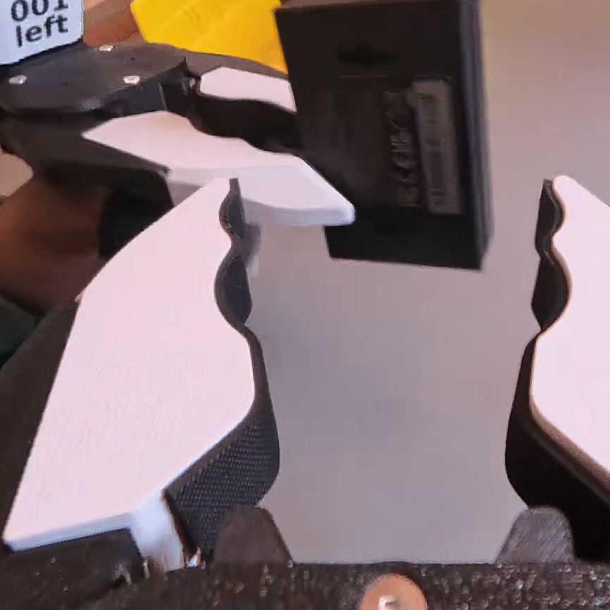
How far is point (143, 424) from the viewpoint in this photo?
7.8cm

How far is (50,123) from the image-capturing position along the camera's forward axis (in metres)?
0.202

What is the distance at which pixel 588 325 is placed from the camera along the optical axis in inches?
3.18

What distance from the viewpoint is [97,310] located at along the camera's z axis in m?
0.096

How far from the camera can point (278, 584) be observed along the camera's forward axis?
5.7 cm

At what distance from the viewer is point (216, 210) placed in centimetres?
11.4

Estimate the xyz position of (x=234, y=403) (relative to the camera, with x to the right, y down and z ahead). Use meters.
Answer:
(-0.008, 0.012, 0.078)

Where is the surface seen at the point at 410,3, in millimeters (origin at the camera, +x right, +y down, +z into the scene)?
(26, -75, 129)

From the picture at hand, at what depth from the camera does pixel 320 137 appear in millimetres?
165

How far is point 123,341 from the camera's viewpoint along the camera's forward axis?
0.089 m

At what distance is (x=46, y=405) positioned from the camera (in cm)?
8.2
